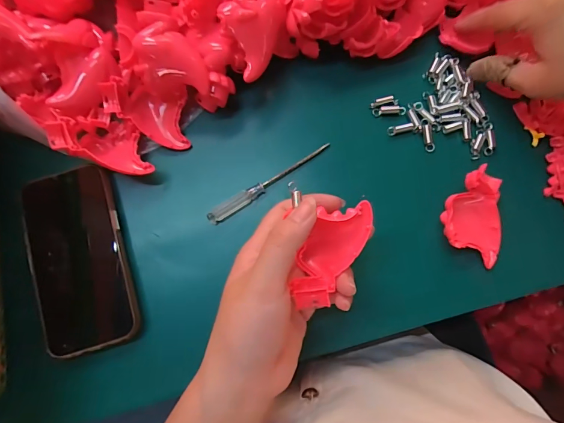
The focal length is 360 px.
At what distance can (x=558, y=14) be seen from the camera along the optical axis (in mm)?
237

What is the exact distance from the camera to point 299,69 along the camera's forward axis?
0.334 m

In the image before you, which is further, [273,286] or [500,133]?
[500,133]

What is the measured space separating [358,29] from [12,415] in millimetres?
1158

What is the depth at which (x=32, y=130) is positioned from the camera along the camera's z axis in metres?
0.279

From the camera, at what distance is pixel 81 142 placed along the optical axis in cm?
29.9

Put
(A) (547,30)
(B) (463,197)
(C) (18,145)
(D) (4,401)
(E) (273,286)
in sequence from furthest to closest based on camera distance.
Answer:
1. (D) (4,401)
2. (C) (18,145)
3. (B) (463,197)
4. (A) (547,30)
5. (E) (273,286)

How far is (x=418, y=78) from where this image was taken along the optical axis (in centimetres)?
32.5

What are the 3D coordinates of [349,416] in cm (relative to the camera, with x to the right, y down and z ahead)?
(4.1, 12.6, 22.5)

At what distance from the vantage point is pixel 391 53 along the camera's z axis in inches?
12.57

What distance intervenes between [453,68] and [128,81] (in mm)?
277

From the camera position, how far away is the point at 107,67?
0.969 ft

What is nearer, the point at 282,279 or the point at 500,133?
the point at 282,279

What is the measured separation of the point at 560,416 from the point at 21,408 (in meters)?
1.266

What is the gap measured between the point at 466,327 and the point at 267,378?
351mm

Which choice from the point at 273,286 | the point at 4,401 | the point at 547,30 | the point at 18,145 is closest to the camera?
the point at 273,286

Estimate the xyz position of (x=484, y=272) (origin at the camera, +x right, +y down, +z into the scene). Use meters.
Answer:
(0.164, 0.049, 0.294)

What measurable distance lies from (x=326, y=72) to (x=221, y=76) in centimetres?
10.0

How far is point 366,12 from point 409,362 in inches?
11.34

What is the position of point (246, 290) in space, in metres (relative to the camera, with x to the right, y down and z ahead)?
(-0.020, 0.044, 0.203)

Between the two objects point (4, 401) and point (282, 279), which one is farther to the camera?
point (4, 401)

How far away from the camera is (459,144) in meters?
0.314

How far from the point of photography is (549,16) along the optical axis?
0.792 ft
